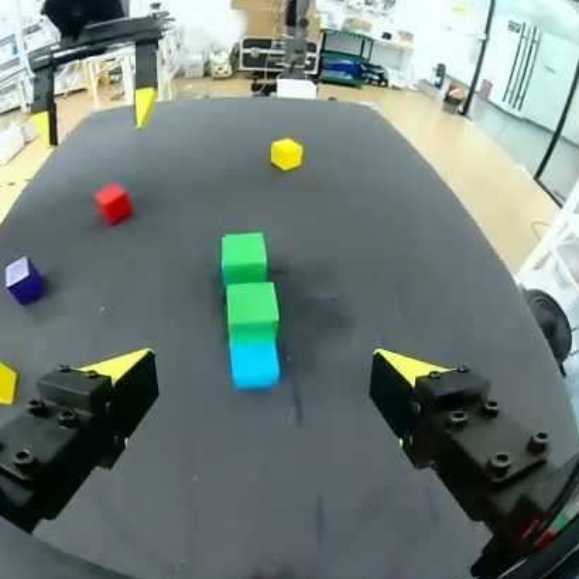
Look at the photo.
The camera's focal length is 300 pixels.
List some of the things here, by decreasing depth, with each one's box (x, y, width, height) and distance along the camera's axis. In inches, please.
- cardboard box: [343, 17, 30, 18], 125.2 in
- yellow cube: [271, 138, 33, 33], 15.0 in
- red cube: [95, 184, 38, 41], 11.4 in
- green cube: [222, 233, 46, 52], 8.0 in
- purple cube: [6, 256, 38, 49], 8.0 in
- blue cube: [230, 342, 50, 48], 7.2 in
- green cube: [226, 282, 54, 63], 6.9 in

